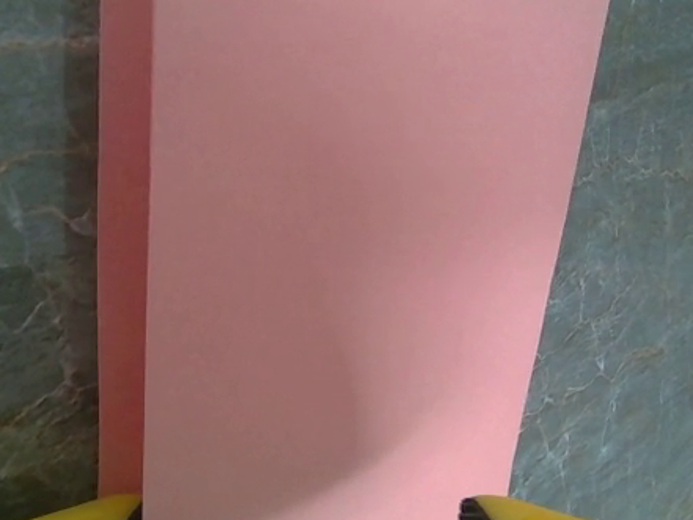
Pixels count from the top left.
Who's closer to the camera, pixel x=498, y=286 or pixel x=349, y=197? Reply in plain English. In the comparison between pixel x=498, y=286 and pixel x=349, y=197, the closer to the camera is pixel x=349, y=197.
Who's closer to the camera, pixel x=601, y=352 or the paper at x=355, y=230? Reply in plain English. In the comparison between pixel x=601, y=352 and the paper at x=355, y=230, the closer to the camera is the paper at x=355, y=230.
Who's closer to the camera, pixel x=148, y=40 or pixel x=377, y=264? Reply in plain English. In the comparison between pixel x=148, y=40 and pixel x=377, y=264, the closer to the camera is pixel x=148, y=40.
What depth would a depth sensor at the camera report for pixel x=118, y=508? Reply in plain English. In this image, the depth of pixel x=118, y=508 is roughly 3.1 in.
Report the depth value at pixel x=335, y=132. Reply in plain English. The estimated depth of pixel x=335, y=132 from the camera is 3.8 in.
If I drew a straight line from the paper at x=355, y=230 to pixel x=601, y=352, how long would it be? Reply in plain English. The distance of the paper at x=355, y=230 from pixel x=601, y=352 is about 4.2 in.
